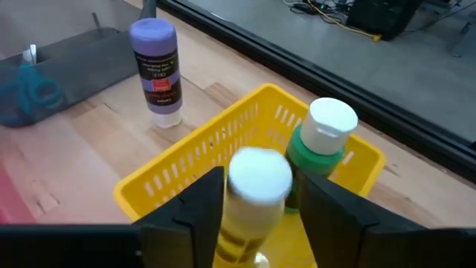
The straight-line distance between the gripper tips and the green bottle at pixel x=320, y=141 is 4.6 centimetres.
The along-axis distance from the fingertips to the yellow basket at pixel x=186, y=161 works out to 6.0 centimetres.
The off-center distance of the yellow basket at pixel x=186, y=161 from the gripper centerline is 4.8 centimetres left.
The white cap at pixel x=259, y=175 is located 0.6 centimetres from the end effector's fingertips.
